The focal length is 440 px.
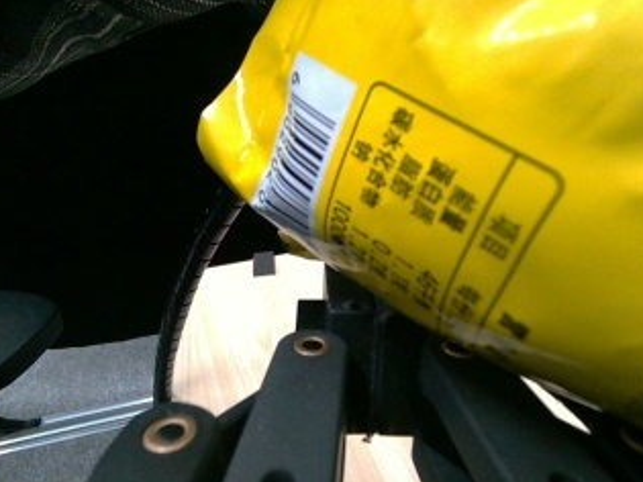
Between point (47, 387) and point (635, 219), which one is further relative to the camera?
point (47, 387)

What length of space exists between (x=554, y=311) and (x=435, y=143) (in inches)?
0.97

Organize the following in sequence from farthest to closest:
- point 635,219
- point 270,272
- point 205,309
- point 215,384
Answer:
point 270,272 > point 205,309 > point 215,384 > point 635,219

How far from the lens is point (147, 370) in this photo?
126.1 centimetres

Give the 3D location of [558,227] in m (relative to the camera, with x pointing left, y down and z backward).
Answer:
(-0.027, -0.001, -0.050)

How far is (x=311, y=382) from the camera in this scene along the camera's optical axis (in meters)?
0.063

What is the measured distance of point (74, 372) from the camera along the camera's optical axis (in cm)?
127.2

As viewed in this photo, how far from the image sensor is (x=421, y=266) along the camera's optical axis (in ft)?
0.201

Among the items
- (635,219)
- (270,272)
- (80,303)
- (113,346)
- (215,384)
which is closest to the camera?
(635,219)

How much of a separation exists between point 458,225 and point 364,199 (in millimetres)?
14

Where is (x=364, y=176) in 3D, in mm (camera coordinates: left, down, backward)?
(-6, -9, -62)

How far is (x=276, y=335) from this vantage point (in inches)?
13.18

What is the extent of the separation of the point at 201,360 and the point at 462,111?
0.981 ft

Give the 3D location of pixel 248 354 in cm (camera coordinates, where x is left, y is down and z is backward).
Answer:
(5.3, 8.1, -31.7)

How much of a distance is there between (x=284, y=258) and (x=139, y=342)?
1112mm

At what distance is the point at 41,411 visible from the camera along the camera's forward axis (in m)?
1.138

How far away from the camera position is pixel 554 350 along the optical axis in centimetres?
5.5

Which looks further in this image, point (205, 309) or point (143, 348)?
point (143, 348)

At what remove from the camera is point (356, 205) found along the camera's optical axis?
0.209 ft

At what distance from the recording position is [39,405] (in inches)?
45.59

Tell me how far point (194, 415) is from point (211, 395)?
9.64 inches

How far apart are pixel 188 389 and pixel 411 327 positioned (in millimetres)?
244

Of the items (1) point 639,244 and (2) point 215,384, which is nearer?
(1) point 639,244
